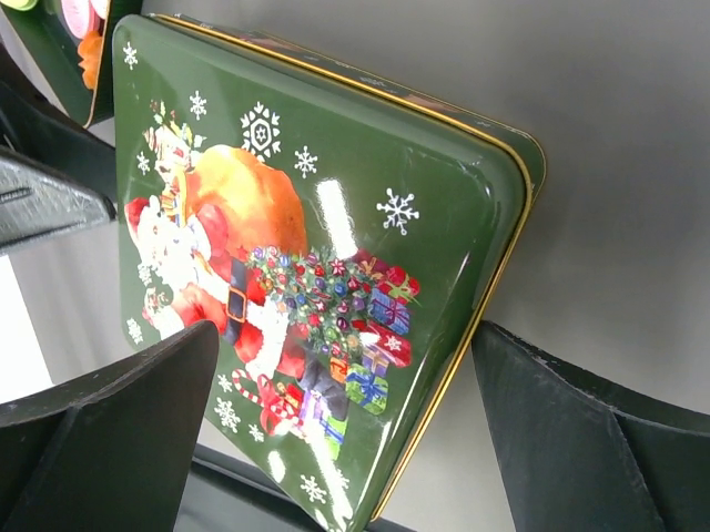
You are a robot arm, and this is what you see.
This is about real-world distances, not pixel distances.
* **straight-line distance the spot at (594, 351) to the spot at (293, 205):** 12 centimetres
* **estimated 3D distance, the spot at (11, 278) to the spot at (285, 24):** 74 centimetres
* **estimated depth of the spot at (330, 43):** 19 centimetres
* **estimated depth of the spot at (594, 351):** 16 centimetres
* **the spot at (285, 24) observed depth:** 21 centimetres
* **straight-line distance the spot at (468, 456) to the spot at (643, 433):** 16 centimetres
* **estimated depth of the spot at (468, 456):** 20 centimetres
